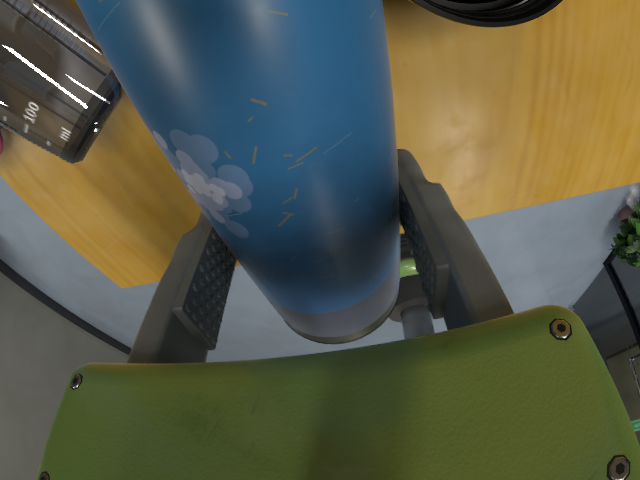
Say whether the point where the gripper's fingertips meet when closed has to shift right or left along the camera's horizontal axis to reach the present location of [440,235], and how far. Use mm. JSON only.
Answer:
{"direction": "right", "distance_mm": 36}

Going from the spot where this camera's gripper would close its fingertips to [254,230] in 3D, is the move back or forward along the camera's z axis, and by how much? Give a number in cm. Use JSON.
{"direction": "back", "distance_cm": 6.2}

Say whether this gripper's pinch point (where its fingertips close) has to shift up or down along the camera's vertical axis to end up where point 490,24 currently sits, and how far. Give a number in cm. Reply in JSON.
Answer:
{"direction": "up", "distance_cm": 5.5}

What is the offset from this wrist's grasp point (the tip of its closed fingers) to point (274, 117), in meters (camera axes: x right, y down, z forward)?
(-0.004, 0.004, -0.088)

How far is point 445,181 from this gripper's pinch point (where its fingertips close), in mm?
132

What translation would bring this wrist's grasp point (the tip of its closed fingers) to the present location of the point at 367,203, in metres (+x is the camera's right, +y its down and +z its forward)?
(0.017, 0.017, -0.059)

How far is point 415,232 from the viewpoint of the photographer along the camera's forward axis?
94 millimetres

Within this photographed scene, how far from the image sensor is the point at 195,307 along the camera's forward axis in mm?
90

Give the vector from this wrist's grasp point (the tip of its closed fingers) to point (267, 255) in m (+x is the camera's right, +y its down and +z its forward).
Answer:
(-0.011, 0.031, -0.053)

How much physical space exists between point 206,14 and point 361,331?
0.453 ft

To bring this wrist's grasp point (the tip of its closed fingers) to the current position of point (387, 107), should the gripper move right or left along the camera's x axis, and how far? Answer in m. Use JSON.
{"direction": "right", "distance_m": 0.021}

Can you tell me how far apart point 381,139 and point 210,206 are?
1.84 inches

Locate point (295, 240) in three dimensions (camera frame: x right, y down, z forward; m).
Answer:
(-0.006, 0.000, 0.084)

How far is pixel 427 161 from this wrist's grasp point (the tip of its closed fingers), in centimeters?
11.0

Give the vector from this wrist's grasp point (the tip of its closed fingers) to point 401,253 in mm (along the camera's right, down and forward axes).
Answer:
(166, 53, 477)

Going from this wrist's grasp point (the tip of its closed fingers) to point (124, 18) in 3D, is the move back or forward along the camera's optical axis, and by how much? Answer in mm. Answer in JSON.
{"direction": "back", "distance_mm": 107}

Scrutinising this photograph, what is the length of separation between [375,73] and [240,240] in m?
0.06

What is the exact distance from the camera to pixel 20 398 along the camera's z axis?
1.37 meters

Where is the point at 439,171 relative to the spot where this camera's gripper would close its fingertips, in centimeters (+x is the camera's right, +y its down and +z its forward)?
(9.2, -2.4, 7.7)

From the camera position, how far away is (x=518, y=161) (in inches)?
8.33
